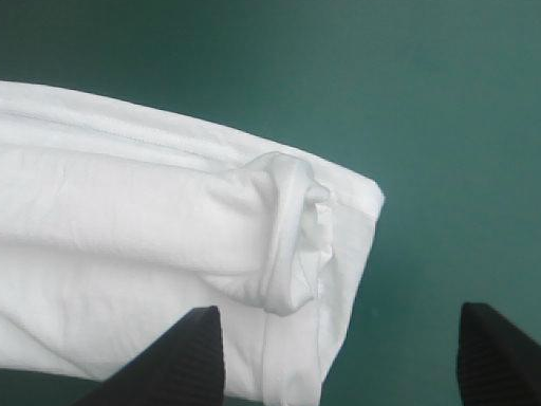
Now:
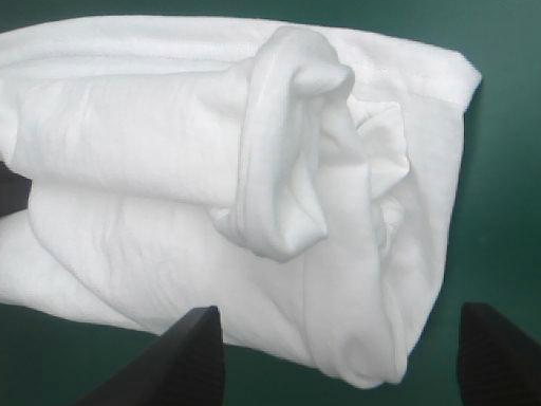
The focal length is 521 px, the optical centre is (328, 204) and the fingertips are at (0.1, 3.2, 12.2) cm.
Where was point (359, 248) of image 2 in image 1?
[308, 310]
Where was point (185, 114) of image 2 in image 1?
[192, 202]
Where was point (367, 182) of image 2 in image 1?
[317, 264]
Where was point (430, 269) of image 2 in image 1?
[337, 328]
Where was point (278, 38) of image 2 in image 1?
[285, 160]
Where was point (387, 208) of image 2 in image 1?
[319, 283]
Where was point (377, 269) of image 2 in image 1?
[316, 325]
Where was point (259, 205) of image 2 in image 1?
[282, 277]
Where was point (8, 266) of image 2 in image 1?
out of view
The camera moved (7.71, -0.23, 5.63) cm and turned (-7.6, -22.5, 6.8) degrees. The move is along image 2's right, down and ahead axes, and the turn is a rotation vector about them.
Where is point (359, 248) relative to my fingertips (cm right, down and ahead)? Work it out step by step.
Match in image 1: (308, 310)
Lens distortion: small
Corrected for the turn = (308, 310) rotated by (7.6, 22.5, -6.8) degrees = (529, 233)
Disparity in x = 529 - 359 = 170 px
Pixels from centre = 529 - 328 = 201 px
Depth = (focal length * move right - pixels from centre * move ahead) / disparity = (521 * 7.71 - 201 * 5.63) / 170 = (4016.91 - 1131.63) / 170 = 2885.28 / 170 = 17.0 cm
Right of the camera = (x - centre x) * depth / focal length = (359 - 328) * 17.0 / 521 = 1.0 cm
Down from the camera = (y - centre y) * depth / focal length = (248 - 204) * 17.0 / 521 = 1.4 cm
From the fingertips = (right, down, depth) - fingertips = (1.0, 1.4, 17.0) - (0.1, 3.2, 12.2) = (0.9, -1.8, 4.8) cm
If I closed now, would that point be between the fingertips? no
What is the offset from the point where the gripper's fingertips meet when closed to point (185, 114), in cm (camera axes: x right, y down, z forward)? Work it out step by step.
Match in image 1: (192, 202)
Lens distortion: small
Corrected for the turn = (192, 202) rotated by (7.6, 22.5, -6.8) degrees = (396, 136)
Disparity in x = 396 - 185 = 211 px
Pixels from centre = 396 - 328 = 68 px
Depth = (focal length * move right - pixels from centre * move ahead) / disparity = (521 * 7.71 - 68 * 5.63) / 211 = (4016.91 - 382.84) / 211 = 3634.07 / 211 = 17.2 cm
Right of the camera = (x - centre x) * depth / focal length = (185 - 328) * 17.2 / 521 = -4.7 cm
Down from the camera = (y - centre y) * depth / focal length = (114 - 204) * 17.2 / 521 = -3.0 cm
From the fingertips = (right, down, depth) - fingertips = (-4.7, -3.0, 17.2) - (0.1, 3.2, 12.2) = (-4.8, -6.2, 5.0) cm
If I closed now, would that point be between the fingertips? no
